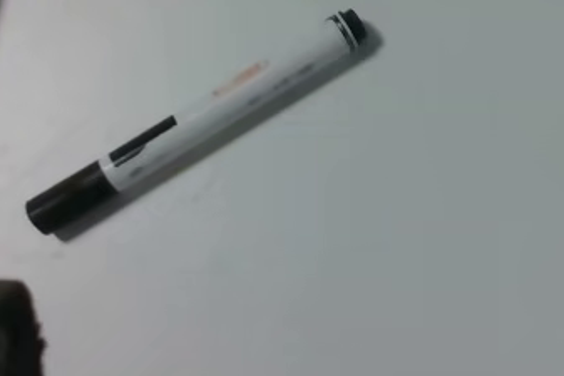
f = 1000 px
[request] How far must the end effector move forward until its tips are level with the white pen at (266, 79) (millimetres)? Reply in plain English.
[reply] Looks like 256 millimetres.
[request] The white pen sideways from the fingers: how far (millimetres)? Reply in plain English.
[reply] Estimate: 50 millimetres to the left.
